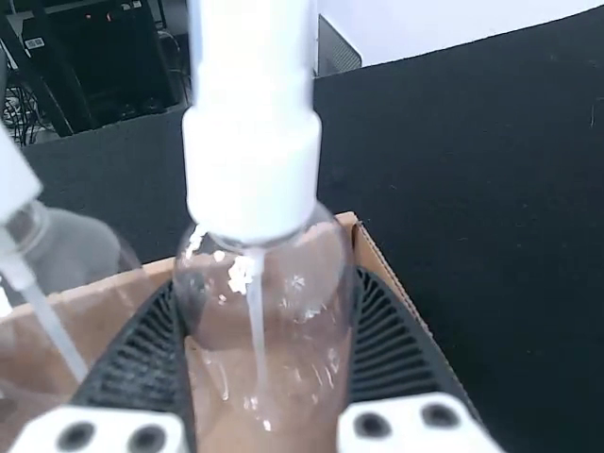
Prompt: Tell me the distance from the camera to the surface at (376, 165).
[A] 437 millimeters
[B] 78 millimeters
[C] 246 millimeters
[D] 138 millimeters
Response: C

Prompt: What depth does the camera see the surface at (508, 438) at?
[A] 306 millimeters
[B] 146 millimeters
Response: B

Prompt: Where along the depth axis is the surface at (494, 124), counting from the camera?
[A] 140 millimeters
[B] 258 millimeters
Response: B

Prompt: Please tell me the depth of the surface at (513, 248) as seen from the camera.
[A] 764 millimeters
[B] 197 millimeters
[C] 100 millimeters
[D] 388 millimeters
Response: B

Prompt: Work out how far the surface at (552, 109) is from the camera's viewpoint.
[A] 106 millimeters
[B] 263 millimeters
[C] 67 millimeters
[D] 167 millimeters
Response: B

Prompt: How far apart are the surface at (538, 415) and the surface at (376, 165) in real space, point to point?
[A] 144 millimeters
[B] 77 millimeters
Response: A

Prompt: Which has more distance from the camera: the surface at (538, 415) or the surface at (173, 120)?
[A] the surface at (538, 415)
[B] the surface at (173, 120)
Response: B

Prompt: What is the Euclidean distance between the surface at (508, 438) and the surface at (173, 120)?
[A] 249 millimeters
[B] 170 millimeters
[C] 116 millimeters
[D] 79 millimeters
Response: A

